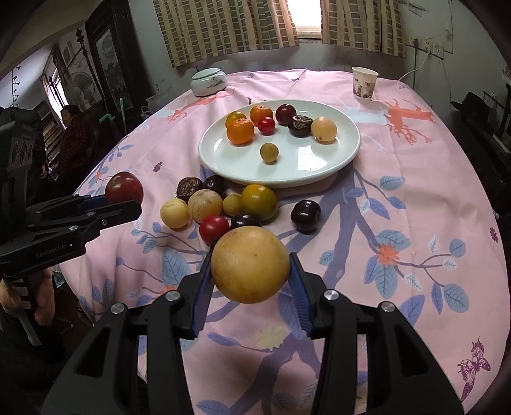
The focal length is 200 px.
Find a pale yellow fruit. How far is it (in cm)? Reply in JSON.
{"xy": [249, 258], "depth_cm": 9.9}
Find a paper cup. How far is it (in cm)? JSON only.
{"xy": [364, 78], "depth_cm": 34.1}
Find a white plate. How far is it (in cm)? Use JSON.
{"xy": [304, 162], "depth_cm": 26.6}
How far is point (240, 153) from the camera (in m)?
0.30
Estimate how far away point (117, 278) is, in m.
0.18
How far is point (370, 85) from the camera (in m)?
0.35
